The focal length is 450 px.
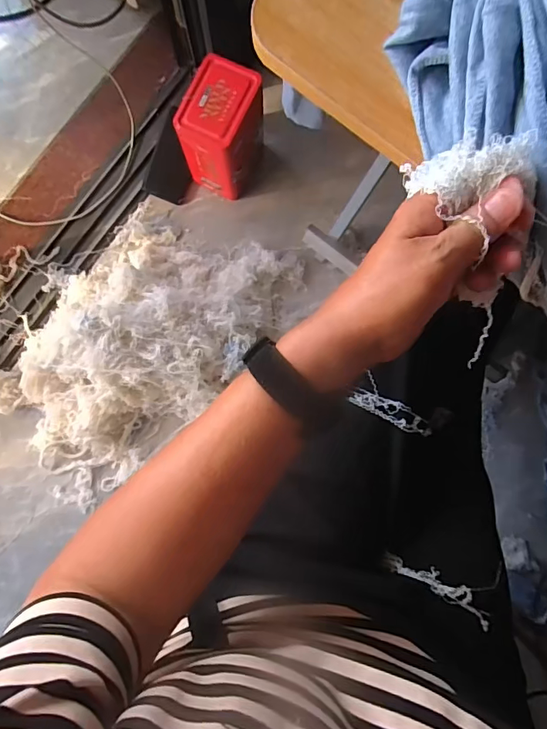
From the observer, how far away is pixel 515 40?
256 mm

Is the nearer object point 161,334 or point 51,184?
point 161,334

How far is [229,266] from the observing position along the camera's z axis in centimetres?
79.4

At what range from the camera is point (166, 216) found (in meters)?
0.813

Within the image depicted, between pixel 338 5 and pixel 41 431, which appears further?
pixel 41 431

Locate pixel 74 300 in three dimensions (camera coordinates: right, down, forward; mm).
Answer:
(-347, -112, 782)

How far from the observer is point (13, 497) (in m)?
0.794

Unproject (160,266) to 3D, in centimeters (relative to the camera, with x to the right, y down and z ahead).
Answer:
(-19.8, -17.3, 78.7)

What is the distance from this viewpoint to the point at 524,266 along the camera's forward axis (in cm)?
29.7

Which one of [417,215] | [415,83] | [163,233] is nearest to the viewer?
[417,215]

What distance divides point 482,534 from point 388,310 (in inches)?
13.52

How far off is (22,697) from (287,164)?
0.804 m

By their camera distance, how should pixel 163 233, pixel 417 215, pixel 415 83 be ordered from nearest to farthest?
pixel 417 215 < pixel 415 83 < pixel 163 233

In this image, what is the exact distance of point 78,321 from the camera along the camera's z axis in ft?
2.264

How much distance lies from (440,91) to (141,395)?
604mm

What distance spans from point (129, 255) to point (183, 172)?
178mm

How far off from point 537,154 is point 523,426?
65.9cm

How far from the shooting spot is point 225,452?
246 mm

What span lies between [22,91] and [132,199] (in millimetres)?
280

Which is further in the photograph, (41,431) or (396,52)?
(41,431)

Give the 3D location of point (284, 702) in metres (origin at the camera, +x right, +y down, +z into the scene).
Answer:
(0.006, 0.164, 0.217)

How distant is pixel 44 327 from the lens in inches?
31.34

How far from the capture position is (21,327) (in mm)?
801
